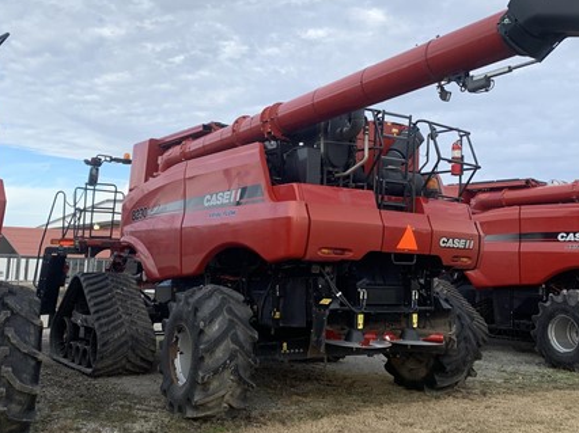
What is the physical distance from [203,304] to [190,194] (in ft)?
5.71

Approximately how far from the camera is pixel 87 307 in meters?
8.41

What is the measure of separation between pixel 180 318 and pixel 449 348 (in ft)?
9.76

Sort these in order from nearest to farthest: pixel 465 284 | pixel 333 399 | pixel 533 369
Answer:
pixel 333 399
pixel 533 369
pixel 465 284

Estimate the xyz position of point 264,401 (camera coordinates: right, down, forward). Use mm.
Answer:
(-258, 1895, 6759)

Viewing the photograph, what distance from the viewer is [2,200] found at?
14.9 feet

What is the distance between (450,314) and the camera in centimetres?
716

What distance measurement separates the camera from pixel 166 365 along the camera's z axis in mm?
6479

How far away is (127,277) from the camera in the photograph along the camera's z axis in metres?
8.38

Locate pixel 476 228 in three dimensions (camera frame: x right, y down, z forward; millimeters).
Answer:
(2111, 136, 7343)

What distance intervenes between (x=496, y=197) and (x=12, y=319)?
980 centimetres

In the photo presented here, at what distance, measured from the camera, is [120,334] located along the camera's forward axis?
7.77m

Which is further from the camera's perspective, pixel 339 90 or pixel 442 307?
pixel 442 307

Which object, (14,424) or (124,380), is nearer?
(14,424)

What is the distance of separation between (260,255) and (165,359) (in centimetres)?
145

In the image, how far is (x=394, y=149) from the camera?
7.28 meters

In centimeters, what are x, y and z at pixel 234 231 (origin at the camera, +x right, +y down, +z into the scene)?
(-54, 15, 641)

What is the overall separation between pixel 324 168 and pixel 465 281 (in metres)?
6.73

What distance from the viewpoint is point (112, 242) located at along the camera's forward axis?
10.4 metres

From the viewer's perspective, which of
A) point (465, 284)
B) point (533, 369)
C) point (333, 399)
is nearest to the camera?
point (333, 399)

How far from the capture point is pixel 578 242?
35.1ft

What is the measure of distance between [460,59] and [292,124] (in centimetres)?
209

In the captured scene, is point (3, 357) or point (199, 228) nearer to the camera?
point (3, 357)
